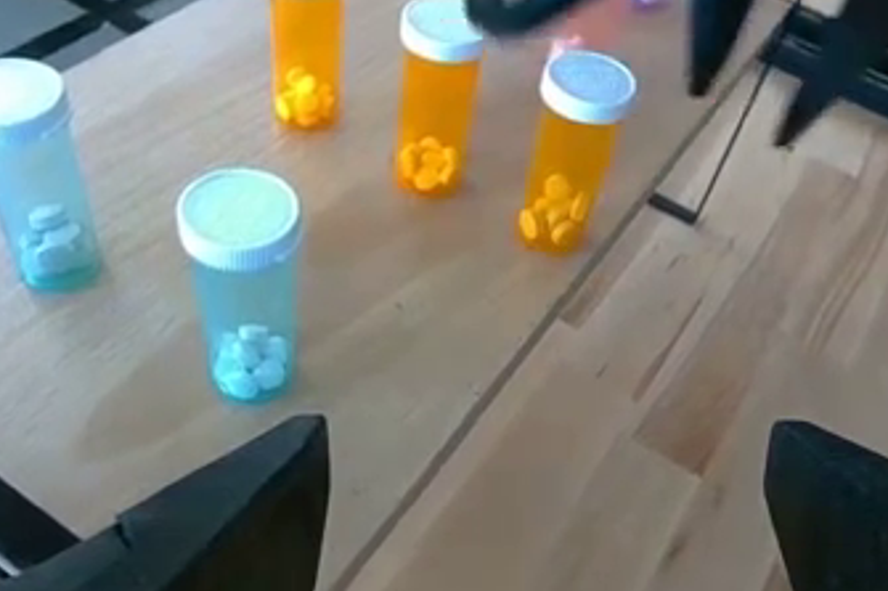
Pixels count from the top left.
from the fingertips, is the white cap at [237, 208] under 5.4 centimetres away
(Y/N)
N.
